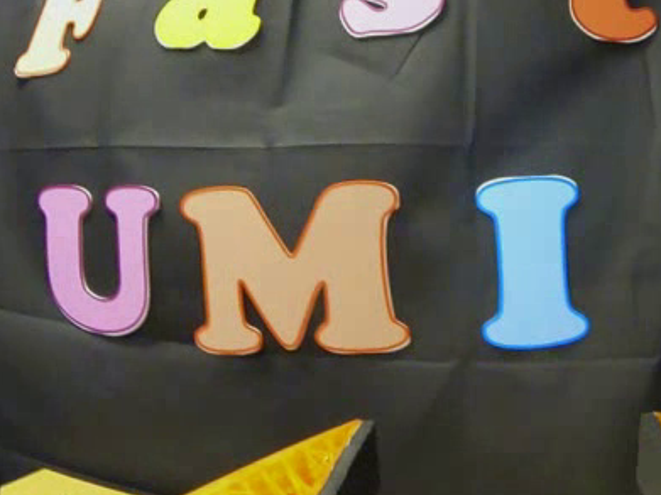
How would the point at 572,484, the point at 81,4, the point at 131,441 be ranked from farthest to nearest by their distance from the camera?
the point at 81,4
the point at 131,441
the point at 572,484

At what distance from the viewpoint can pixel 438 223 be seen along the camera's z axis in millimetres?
840

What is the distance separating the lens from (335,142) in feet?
2.889

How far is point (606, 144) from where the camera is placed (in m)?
0.799

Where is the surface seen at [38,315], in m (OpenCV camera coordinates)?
(-0.575, 0.147, 0.954)

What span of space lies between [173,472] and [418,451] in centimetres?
42.5

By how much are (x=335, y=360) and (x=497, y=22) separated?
67.6 centimetres

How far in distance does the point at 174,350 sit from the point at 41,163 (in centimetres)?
51.9

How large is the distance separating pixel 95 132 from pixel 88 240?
23.5 cm

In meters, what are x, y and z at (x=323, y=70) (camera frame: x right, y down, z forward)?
(-0.023, -0.339, 0.909)

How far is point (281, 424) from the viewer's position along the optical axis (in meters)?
0.846

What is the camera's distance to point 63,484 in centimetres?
88.0

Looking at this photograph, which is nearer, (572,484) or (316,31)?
(572,484)

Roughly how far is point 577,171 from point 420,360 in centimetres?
41.8

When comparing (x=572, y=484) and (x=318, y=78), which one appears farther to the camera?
(x=318, y=78)

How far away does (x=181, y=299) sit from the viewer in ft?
2.950

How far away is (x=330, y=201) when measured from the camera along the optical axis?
86.5 centimetres

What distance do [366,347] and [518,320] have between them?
0.772 ft

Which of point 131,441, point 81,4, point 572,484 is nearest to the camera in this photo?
point 572,484

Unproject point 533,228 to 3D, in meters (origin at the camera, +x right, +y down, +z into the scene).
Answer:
(0.308, -0.033, 0.808)

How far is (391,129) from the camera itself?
864 millimetres

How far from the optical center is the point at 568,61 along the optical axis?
2.671 ft
